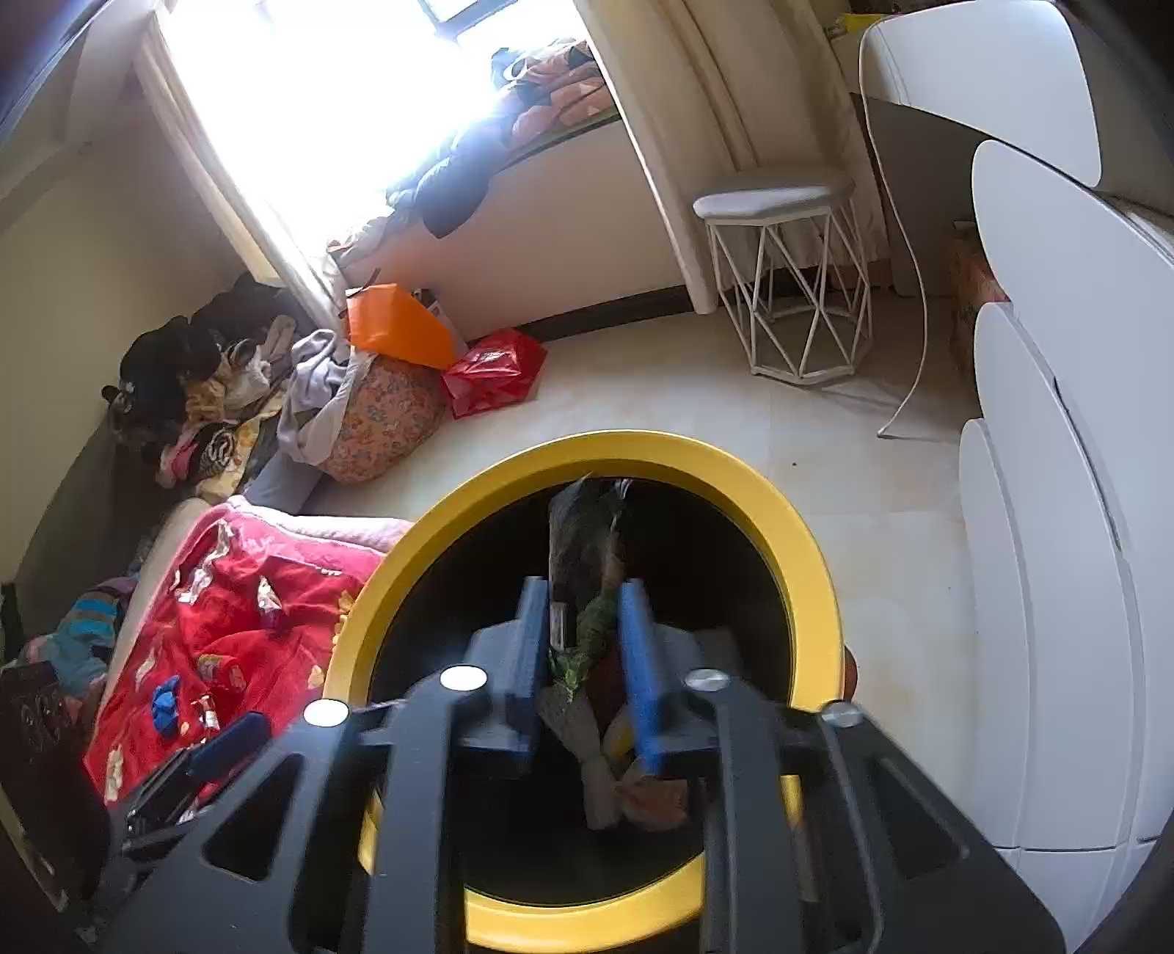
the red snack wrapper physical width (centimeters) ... 36
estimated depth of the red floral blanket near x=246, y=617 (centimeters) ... 35
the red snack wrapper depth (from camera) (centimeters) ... 141
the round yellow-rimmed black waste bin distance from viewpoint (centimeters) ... 22
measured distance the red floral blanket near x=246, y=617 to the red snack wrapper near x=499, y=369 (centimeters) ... 117
